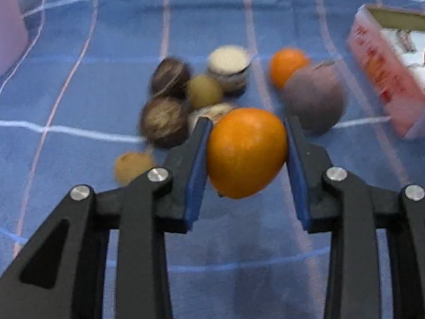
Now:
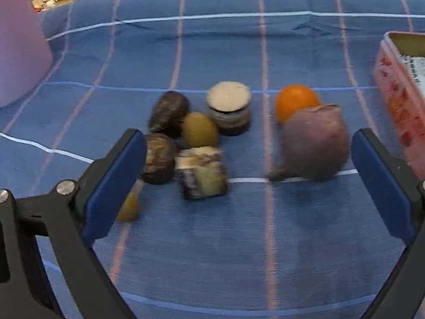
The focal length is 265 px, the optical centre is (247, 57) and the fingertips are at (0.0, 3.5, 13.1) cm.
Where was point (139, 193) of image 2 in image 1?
[151, 157]
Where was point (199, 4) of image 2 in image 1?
out of view
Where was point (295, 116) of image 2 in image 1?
[296, 75]
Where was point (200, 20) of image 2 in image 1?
out of view
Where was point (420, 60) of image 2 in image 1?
[389, 31]
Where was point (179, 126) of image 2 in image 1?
[184, 90]
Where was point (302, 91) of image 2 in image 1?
[295, 54]
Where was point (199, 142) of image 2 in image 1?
[207, 103]
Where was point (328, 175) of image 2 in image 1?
[326, 128]
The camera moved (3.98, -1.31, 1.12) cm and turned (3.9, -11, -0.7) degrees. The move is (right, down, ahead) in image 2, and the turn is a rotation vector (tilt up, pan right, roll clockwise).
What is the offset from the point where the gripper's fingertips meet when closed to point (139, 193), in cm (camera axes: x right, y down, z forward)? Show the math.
In image 1: (151, 157)
Lens distortion: too large to triangulate
Estimated depth ≈ 15.3 cm
Right of the camera ≈ -7.3 cm
Down from the camera ≈ 9.3 cm
From the fingertips = (right, down, depth) − fingertips = (-7.3, 9.3, 15.3) − (0.0, 3.5, 13.1) = (-7.3, 5.8, 2.2) cm
Between the fingers? no
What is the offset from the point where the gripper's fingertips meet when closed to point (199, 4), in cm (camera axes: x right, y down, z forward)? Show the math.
In image 1: out of view, so can't triangulate
Estimated depth ≈ 29.2 cm
Right of the camera ≈ -5.4 cm
Down from the camera ≈ -6.1 cm
From the fingertips = (right, down, depth) − fingertips = (-5.4, -6.1, 29.2) − (0.0, 3.5, 13.1) = (-5.4, -9.6, 16.1) cm
Between the fingers? no
